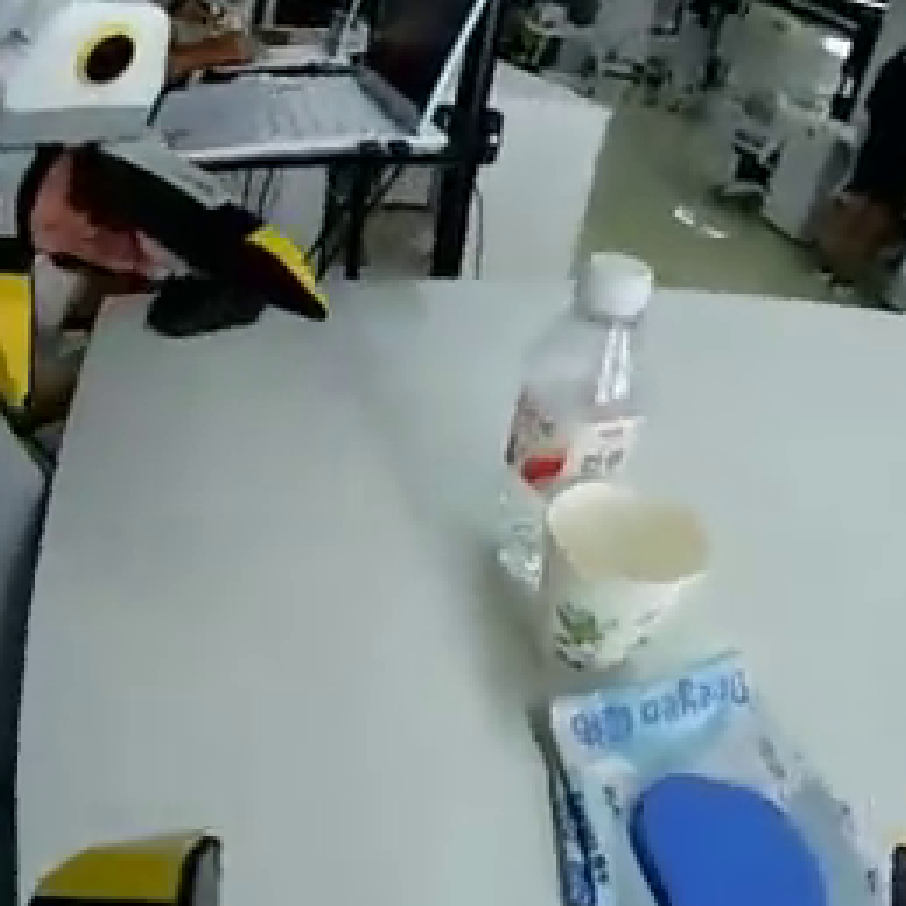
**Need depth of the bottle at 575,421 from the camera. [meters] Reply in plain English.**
The depth of the bottle at 575,421 is 0.334 meters.

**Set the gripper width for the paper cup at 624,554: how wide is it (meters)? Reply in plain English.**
To fit around the paper cup at 624,554, the fingers should spread 0.069 meters.

